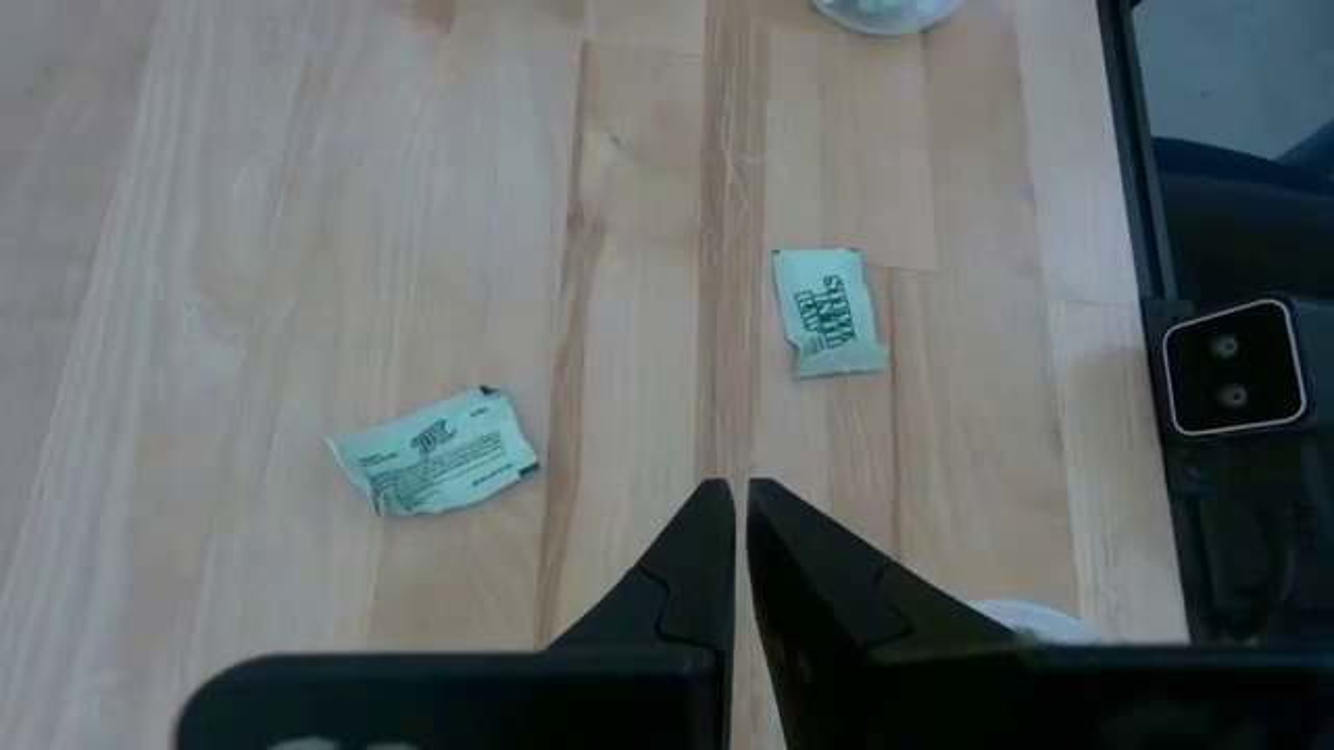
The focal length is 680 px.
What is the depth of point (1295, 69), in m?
1.349
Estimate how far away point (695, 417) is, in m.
0.223
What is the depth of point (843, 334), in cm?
23.7
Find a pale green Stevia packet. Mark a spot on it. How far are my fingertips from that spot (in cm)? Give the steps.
Where the fingertips would meet: at (735, 500), depth ~ 11.0 cm
Pale green Stevia packet: at (438, 459), depth ~ 20.3 cm
Forward = object depth - fingertip depth = 20.3 - 11.0 = 9.3 cm
Right of the fingertips ~ -8.1 cm
Down from the fingertips ~ 0.4 cm
Distance = sqrt(forward**2 + right**2 + down**2) = sqrt(9.3**2 + (-8.1)**2 + 0.4**2) = 12.3 cm
